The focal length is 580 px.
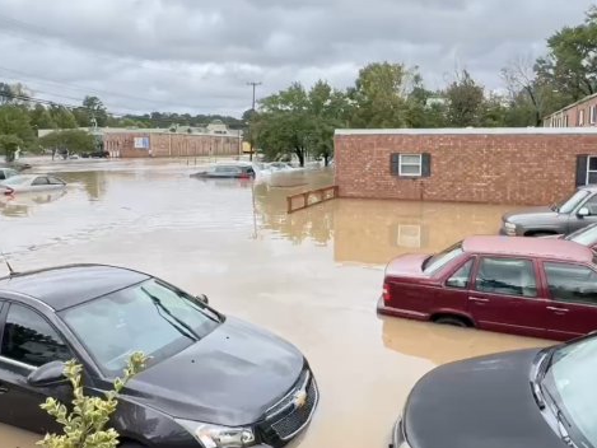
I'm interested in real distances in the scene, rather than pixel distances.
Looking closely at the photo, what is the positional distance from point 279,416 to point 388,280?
345cm

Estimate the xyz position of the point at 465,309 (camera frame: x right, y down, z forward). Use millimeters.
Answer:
(2079, 1063, 7036)

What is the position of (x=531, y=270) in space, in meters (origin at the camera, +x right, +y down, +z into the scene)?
(2.79, 0.55, 6.73)

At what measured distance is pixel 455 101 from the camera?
45475mm

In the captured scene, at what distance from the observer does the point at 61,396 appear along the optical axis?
4.56 meters

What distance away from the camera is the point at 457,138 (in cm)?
2177

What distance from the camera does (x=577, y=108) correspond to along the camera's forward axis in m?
41.8

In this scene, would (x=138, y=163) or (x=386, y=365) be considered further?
(x=138, y=163)

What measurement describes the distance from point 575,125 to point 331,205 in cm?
2871

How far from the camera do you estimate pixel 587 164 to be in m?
20.3

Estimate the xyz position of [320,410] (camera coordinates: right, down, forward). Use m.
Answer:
(0.21, 1.73, 5.36)

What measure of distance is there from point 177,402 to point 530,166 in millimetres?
19541

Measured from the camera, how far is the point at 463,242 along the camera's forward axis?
7.52 metres

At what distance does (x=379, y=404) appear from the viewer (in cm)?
550

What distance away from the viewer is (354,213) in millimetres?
19973

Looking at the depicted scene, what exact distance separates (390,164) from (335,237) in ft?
28.6

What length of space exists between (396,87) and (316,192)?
33538 mm

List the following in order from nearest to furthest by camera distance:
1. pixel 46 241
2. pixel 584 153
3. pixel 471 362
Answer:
pixel 471 362 → pixel 46 241 → pixel 584 153

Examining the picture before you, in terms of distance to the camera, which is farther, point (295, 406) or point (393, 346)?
point (393, 346)

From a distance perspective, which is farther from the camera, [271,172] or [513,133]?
[271,172]

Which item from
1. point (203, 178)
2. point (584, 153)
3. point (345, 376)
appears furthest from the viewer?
point (203, 178)

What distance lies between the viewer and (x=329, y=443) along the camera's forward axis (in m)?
4.77

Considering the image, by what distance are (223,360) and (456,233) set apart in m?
11.8
